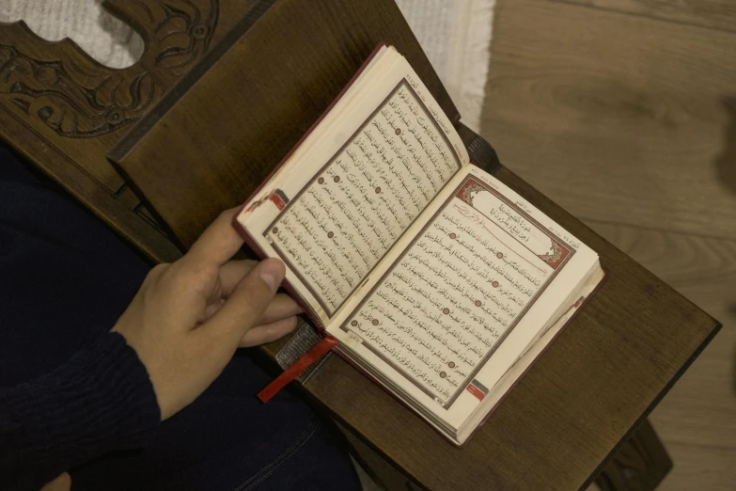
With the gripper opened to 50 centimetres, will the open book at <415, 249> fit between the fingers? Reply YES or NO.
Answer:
YES
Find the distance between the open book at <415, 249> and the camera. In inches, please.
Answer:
31 inches
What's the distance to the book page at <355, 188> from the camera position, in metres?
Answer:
0.75 metres
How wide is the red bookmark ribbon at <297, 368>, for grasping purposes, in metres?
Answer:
0.01 metres
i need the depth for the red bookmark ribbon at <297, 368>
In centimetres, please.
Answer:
78 centimetres
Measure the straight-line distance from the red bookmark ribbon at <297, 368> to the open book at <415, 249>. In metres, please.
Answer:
0.12 metres
